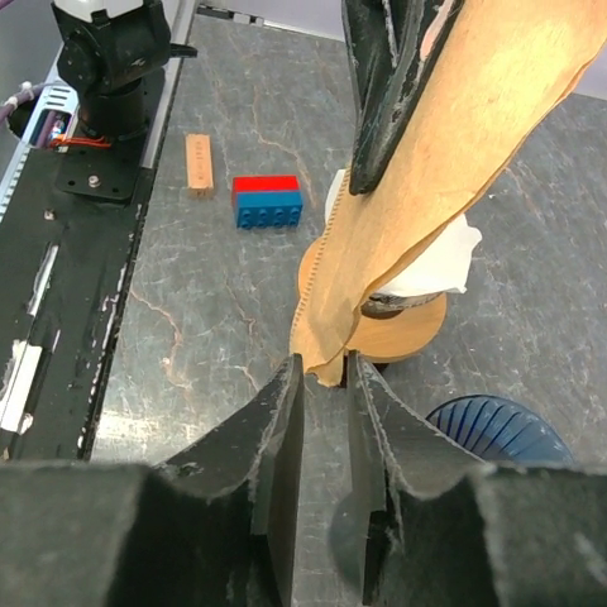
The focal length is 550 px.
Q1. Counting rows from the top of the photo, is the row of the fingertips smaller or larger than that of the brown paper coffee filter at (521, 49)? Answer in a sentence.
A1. The row number is larger for the fingertips.

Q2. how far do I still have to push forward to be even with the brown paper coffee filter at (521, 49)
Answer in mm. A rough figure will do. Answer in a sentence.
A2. In the gripper's forward direction, the gap from the tips to the brown paper coffee filter at (521, 49) measures 30mm.

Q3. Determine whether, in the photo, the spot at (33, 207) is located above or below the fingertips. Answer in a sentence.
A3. In the photo, the spot at (33, 207) is above the fingertips.

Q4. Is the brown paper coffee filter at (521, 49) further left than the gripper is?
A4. nope

